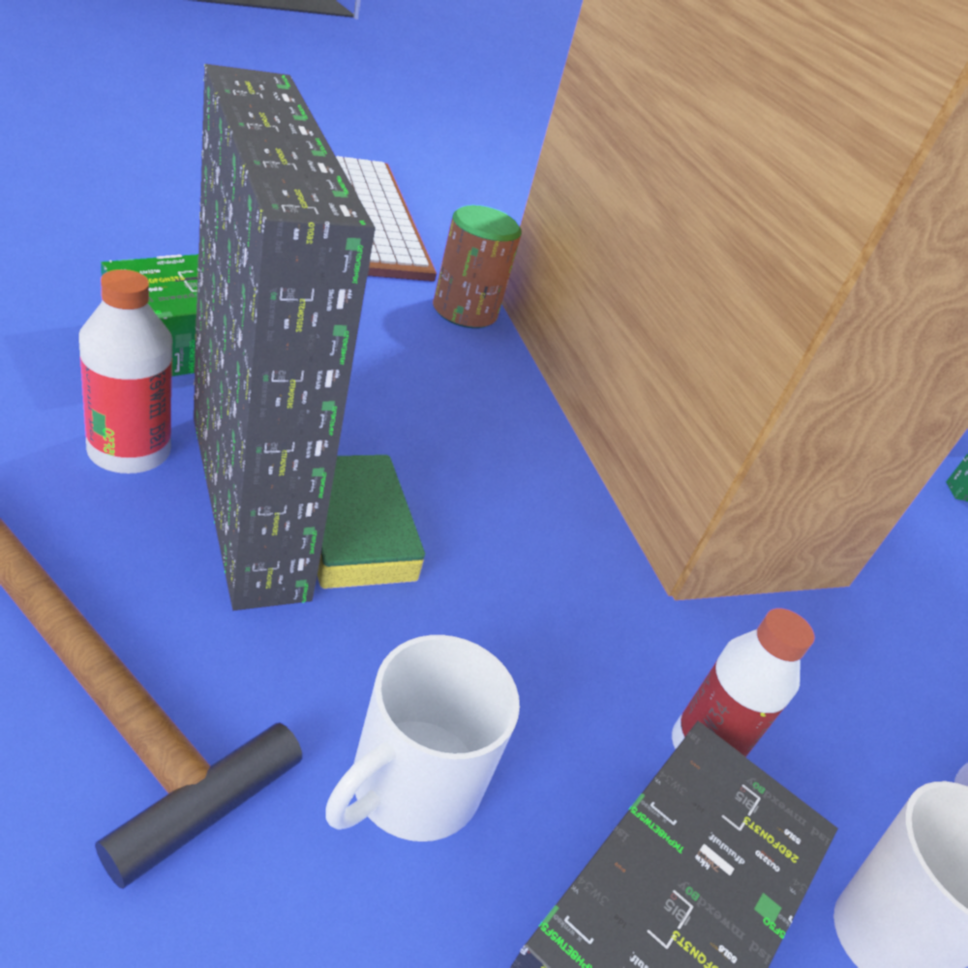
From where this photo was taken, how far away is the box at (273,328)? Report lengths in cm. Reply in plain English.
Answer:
The camera is separated from the box at (273,328) by 44.5 cm.
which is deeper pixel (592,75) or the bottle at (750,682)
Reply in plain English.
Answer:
In this photo, of pixel (592,75) and the bottle at (750,682), the more distant one is pixel (592,75).
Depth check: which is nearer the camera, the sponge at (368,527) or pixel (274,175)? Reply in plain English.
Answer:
Of the sponge at (368,527) and pixel (274,175), the shallower in depth is pixel (274,175).
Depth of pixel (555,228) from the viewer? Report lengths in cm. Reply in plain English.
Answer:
From where the picture was taken, pixel (555,228) is about 86.8 cm away.
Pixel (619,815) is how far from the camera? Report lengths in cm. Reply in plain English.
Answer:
Pixel (619,815) appears at a camera distance of 53.5 cm.
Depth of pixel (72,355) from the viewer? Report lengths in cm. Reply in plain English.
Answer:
By my estimate, pixel (72,355) is 74.3 cm from the camera.
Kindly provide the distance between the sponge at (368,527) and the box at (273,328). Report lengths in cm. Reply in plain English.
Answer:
The sponge at (368,527) and the box at (273,328) are 21.7 cm apart.
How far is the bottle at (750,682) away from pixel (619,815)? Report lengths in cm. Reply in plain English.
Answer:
Measured in 3D, the distance from the bottle at (750,682) to pixel (619,815) is 11.6 cm.
